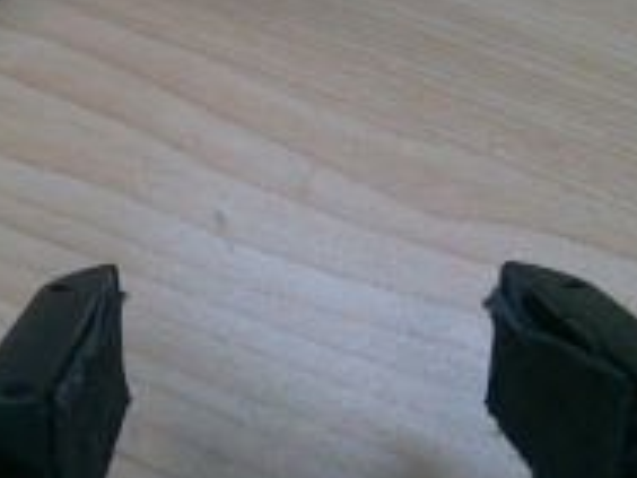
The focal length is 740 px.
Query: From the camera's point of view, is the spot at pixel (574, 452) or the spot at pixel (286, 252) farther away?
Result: the spot at pixel (286, 252)
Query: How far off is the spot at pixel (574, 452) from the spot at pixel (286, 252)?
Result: 7.1 cm
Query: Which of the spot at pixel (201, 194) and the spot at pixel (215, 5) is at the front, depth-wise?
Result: the spot at pixel (201, 194)
